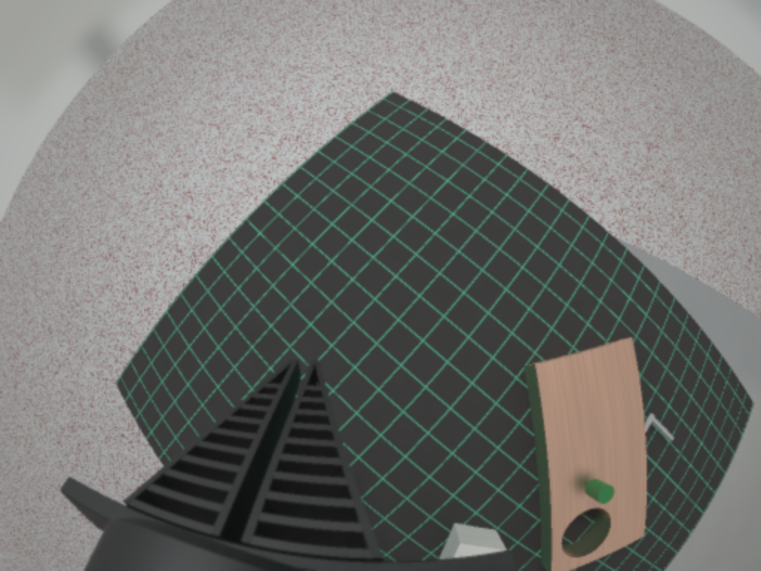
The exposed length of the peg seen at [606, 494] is 0.016m.
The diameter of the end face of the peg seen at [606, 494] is 0.012m.
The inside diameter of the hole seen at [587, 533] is 0.037m.
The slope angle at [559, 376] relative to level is 0°.
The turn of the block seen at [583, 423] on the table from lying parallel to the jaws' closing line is 82°.
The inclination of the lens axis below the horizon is 72°.
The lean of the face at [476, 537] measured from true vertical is 0°.
